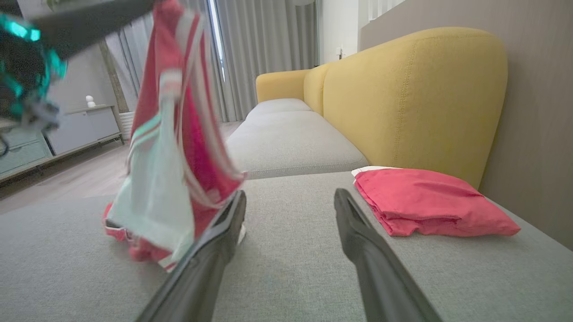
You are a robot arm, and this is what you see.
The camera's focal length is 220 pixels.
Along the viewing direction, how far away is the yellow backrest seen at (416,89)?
~53.3 cm
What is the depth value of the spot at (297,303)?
~20.9 cm
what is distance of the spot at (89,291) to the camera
~23.3 cm
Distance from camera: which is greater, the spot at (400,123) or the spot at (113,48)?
the spot at (113,48)
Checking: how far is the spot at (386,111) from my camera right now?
~60.8 cm
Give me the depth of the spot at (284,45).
~321.8 cm
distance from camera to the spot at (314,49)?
~324.9 cm
